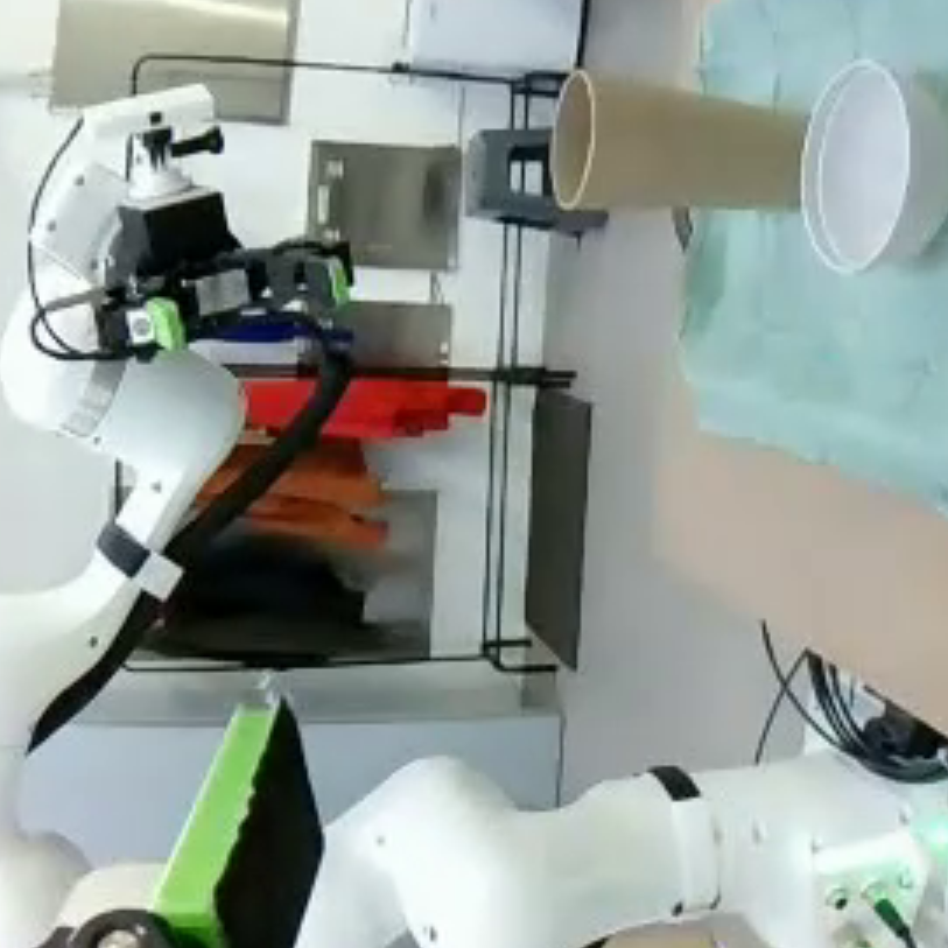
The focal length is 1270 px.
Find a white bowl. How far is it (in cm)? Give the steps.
Location: (879, 159)
Opposite edges: (881, 64), (881, 260)
Size in the image = 260 - 64 = 196 px
Real size ≈ 10.7 cm
Distance = focal length × real size / size in the image = 1270 × 10.7 / 196 = 69.3 cm
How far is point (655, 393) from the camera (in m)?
3.46
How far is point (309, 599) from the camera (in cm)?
405.9
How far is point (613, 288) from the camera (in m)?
3.80
